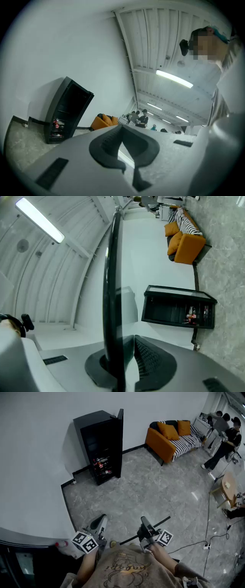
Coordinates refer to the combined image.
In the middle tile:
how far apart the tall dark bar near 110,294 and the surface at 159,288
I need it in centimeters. approximately 117.4 cm
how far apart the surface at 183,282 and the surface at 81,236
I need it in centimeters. approximately 272.5 cm
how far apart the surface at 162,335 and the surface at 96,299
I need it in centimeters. approximately 152.3 cm
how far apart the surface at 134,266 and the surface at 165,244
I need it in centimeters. approximately 99.6 cm
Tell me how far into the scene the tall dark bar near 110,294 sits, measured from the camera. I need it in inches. approximately 2.5 in
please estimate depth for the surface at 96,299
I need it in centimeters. approximately 166.6 cm
